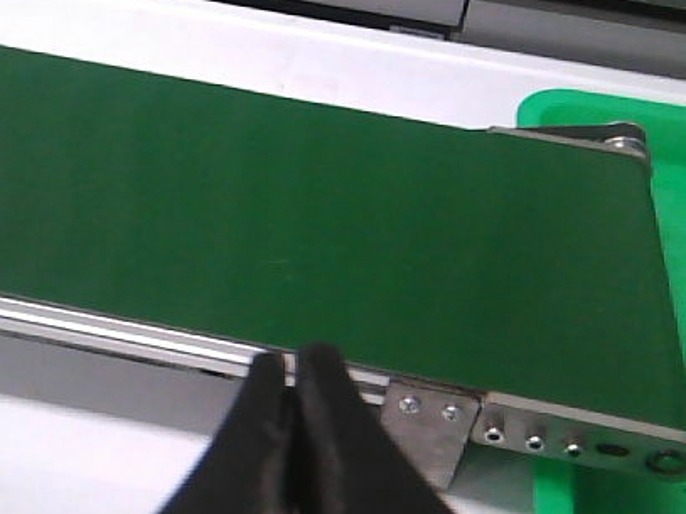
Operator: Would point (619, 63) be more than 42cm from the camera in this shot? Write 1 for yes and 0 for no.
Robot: 1
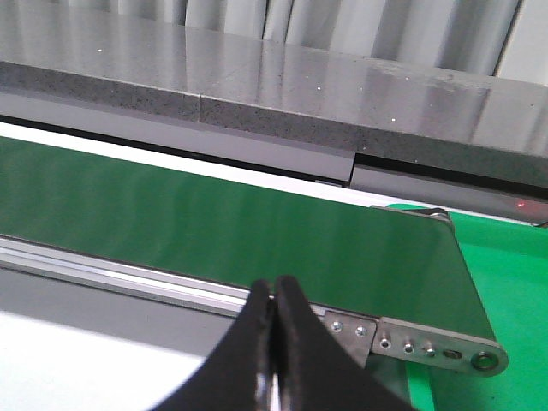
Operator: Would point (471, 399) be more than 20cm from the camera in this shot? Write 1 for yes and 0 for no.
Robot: 1
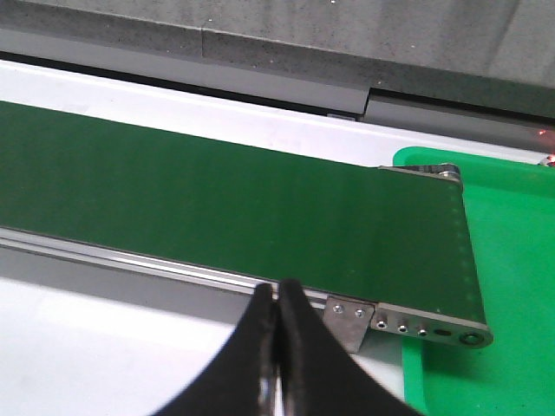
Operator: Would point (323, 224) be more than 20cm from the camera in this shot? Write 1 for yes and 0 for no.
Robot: 1
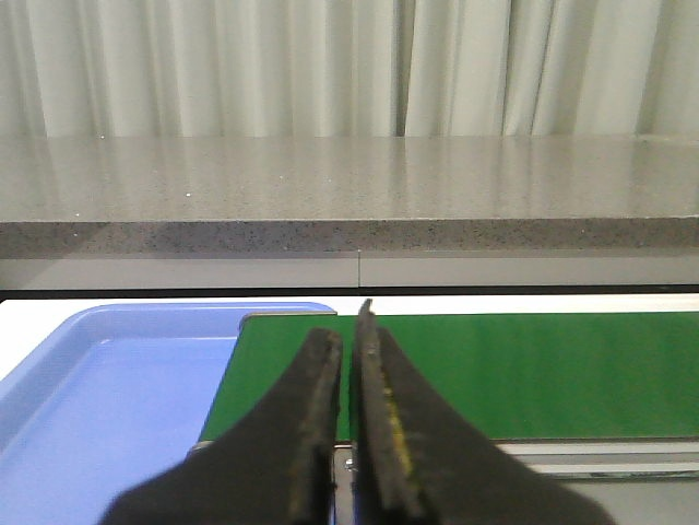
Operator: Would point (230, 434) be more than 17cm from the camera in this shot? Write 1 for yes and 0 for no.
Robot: 0
